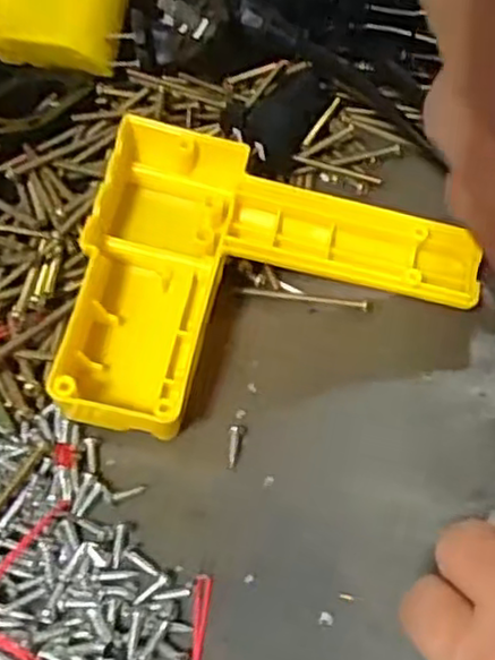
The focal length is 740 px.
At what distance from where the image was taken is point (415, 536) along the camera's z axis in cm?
23.4

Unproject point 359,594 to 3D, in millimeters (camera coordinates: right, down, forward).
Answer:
(35, 84, 226)

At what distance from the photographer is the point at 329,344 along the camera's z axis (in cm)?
29.0

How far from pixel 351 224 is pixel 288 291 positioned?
0.123ft

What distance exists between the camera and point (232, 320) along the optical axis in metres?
0.304

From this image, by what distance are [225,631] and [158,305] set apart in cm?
12.4

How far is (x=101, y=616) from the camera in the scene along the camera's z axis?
231mm

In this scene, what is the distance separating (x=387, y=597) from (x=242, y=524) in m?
0.054

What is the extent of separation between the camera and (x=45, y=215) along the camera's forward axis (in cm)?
33.0

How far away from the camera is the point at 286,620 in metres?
0.224

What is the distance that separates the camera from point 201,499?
25.4 centimetres

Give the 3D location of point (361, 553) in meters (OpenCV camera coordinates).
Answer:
(0.037, 0.073, 0.234)

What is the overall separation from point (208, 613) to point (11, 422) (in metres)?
0.102

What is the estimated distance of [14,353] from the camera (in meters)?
0.293

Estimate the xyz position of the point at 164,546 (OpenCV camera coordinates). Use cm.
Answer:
(-2.6, 7.2, 24.6)

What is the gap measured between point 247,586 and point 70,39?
0.279 metres

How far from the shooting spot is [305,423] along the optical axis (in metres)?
0.269

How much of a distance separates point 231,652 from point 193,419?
0.283ft
